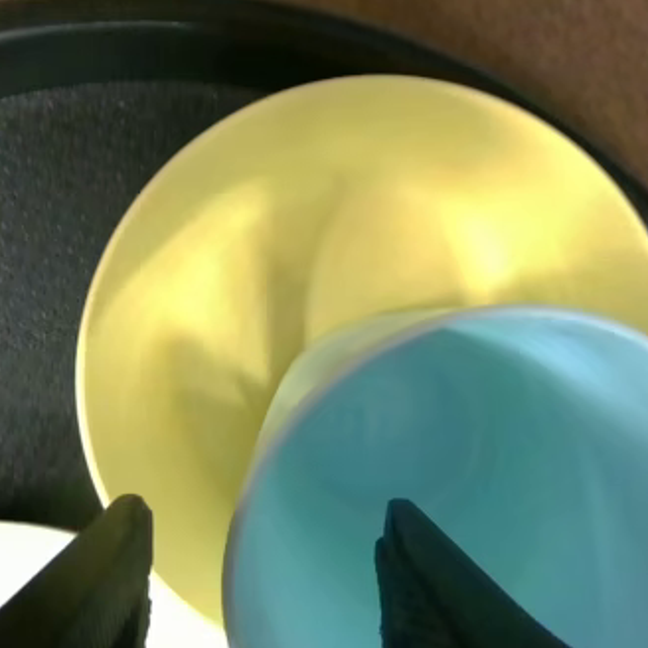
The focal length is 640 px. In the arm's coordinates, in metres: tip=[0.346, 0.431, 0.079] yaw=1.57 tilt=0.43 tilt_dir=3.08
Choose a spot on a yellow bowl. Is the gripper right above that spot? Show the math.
Yellow bowl: pixel (287, 255)
Where the gripper would land: (254, 426)
Offset right in the picture ≈ 0.009 m
Offset up in the picture ≈ 0.045 m
Picture right, in the arm's axes = (cos(yaw), sin(yaw)) = (cos(1.57), sin(1.57)) = (0.001, 1.000)
Picture up, in the arm's axes = (-sin(yaw), cos(yaw)) = (-1.000, 0.001)
Move = offset right · picture right + offset up · picture up = 0.009 · (0.001, 1.000) + 0.045 · (-1.000, 0.001) = (-0.045, 0.009) m
New position = tip + move = (0.346, 0.431) + (-0.045, 0.009) = (0.301, 0.440) m
Distance to move = √((-0.045)² + 0.009²) = 0.046 m
Lined up (within 0.02 m)? 0.046 ≥ 0.02, so no
